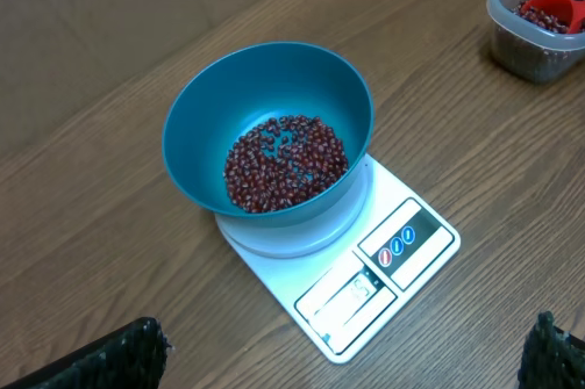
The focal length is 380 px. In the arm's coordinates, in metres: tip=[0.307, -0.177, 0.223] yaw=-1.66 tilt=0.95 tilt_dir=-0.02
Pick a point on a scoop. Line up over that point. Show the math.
Scoop: pixel (565, 14)
Spot straight below the gripper: (374, 385)
Offset right in the picture ~ 0.203 m
Offset up in the picture ~ 0.333 m
Picture right, in the arm's axes = (cos(yaw), sin(yaw)) = (cos(-1.66), sin(-1.66)) = (-0.089, -0.996)
Picture up, in the arm's axes = (-sin(yaw), cos(yaw)) = (0.996, -0.089)
Move = offset right * picture right + offset up * picture up = 0.203 * (-0.089, -0.996) + 0.333 * (0.996, -0.089) = (0.314, -0.232) m
Goal = tip + move = (0.307, -0.177) + (0.314, -0.232) = (0.621, -0.409) m
Distance to move = sqrt(0.314**2 + (-0.232)**2) = 0.390 m
Lined up already (within 0.02 m)? 0.390 >= 0.02, so no
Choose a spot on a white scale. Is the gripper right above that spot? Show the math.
White scale: pixel (343, 265)
Spot straight below the gripper: (374, 385)
Offset right in the picture ~ -0.023 m
Offset up in the picture ~ 0.092 m
Picture right, in the arm's axes = (cos(yaw), sin(yaw)) = (cos(-1.66), sin(-1.66)) = (-0.089, -0.996)
Picture up, in the arm's axes = (-sin(yaw), cos(yaw)) = (0.996, -0.089)
Move = offset right * picture right + offset up * picture up = -0.023 * (-0.089, -0.996) + 0.092 * (0.996, -0.089) = (0.094, 0.015) m
Goal = tip + move = (0.307, -0.177) + (0.094, 0.015) = (0.401, -0.162) m
Distance to move = sqrt(0.094**2 + 0.015**2) = 0.095 m
Lined up (within 0.02 m)? 0.095 >= 0.02, so no
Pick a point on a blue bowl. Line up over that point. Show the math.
Blue bowl: pixel (282, 78)
Spot straight below the gripper: (374, 385)
Offset right in the picture ~ -0.077 m
Offset up in the picture ~ 0.257 m
Picture right, in the arm's axes = (cos(yaw), sin(yaw)) = (cos(-1.66), sin(-1.66)) = (-0.089, -0.996)
Picture up, in the arm's axes = (-sin(yaw), cos(yaw)) = (0.996, -0.089)
Move = offset right * picture right + offset up * picture up = -0.077 * (-0.089, -0.996) + 0.257 * (0.996, -0.089) = (0.263, 0.054) m
Goal = tip + move = (0.307, -0.177) + (0.263, 0.054) = (0.570, -0.123) m
Distance to move = sqrt(0.263**2 + 0.054**2) = 0.268 m
Lined up already (within 0.02 m)? 0.268 >= 0.02, so no
